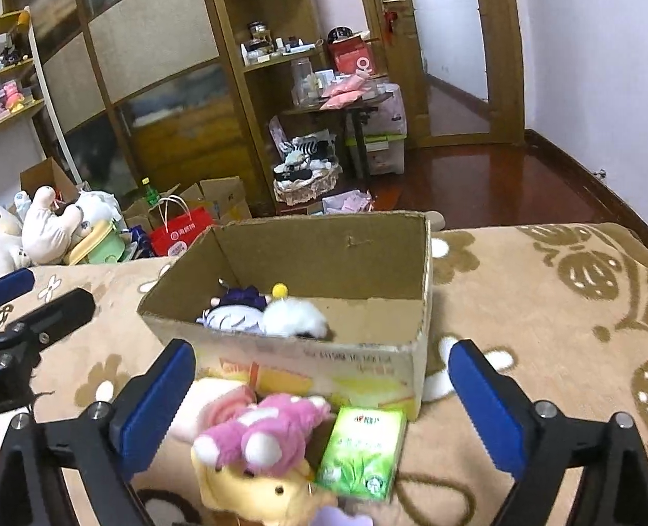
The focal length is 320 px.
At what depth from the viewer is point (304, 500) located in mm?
176

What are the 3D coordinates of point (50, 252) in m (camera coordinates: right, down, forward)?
(-0.832, -0.024, 0.710)

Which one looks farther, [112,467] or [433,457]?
[433,457]

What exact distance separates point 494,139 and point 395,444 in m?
2.040

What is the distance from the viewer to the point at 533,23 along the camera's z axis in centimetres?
113.2

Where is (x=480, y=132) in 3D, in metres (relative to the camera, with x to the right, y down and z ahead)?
(0.992, -0.820, 1.731)

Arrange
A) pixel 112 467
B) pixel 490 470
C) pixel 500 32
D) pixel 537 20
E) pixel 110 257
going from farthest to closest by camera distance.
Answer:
1. pixel 500 32
2. pixel 537 20
3. pixel 110 257
4. pixel 490 470
5. pixel 112 467

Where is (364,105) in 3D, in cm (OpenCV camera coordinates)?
(14.3, -55.6, 102.8)

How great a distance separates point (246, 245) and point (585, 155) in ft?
5.383

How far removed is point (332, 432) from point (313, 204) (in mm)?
1081

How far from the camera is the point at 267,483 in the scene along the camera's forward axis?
18.1 cm

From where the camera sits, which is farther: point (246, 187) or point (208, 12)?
point (246, 187)

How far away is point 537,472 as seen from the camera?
0.045 metres

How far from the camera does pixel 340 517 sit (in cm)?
16.1

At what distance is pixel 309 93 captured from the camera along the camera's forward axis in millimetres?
1155

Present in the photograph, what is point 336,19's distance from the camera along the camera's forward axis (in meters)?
1.359

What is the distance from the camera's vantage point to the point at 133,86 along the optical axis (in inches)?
44.04

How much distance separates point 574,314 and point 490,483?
192 millimetres

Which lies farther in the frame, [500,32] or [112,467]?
[500,32]

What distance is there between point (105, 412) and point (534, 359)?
306 millimetres

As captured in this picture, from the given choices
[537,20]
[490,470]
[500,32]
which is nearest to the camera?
[490,470]

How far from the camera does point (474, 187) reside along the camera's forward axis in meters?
1.401

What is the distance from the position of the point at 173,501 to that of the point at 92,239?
35.15 inches
